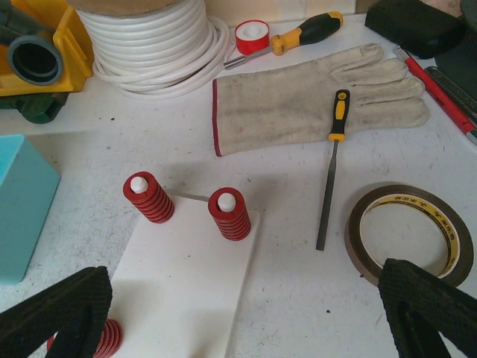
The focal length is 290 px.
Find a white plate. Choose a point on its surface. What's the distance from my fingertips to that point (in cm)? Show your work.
Where the fingertips would meet: at (239, 277), depth ≈ 9.6 cm
White plate: at (186, 298), depth ≈ 25.0 cm
Ahead = object depth - fingertip depth = 25.0 - 9.6 = 15.4 cm
Right of the fingertips ≈ -4.4 cm
Down from the fingertips ≈ 7.2 cm
Straight-line distance = √(ahead² + right² + down²) = √(15.4² + (-4.4)² + 7.2²) = 17.6 cm
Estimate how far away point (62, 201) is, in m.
0.334
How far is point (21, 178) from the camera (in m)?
0.286
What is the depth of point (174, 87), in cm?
38.9
